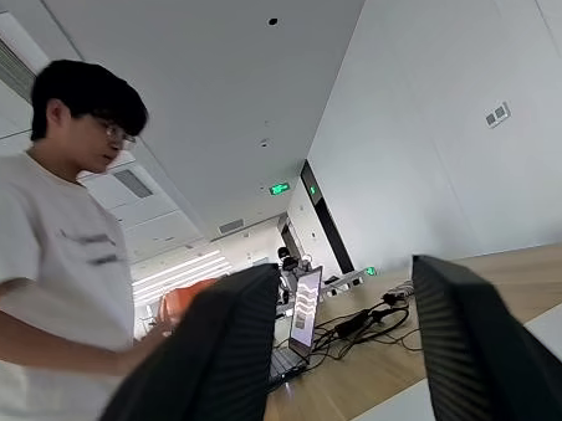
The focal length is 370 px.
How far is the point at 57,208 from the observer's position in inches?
34.32

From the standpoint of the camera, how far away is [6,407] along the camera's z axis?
757 millimetres

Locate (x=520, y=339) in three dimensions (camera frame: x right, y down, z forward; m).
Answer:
(0.041, 0.022, 0.058)

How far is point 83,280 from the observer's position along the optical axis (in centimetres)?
86.3

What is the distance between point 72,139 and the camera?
0.908m

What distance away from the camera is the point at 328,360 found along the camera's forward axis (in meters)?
1.008

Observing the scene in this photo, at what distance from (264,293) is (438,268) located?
1.56 inches

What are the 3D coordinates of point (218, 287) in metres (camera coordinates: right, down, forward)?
(-0.013, 0.016, 0.080)

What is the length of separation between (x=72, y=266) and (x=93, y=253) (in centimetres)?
6.1

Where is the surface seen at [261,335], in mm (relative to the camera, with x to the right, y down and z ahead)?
(-4, 28, 82)

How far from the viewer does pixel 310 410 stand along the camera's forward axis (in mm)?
734

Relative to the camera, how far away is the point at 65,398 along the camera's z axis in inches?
30.46

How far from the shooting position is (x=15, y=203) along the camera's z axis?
2.636ft

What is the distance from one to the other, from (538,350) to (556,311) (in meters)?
0.586

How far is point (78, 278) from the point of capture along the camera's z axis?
85.3 cm

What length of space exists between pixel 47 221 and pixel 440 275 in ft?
3.025
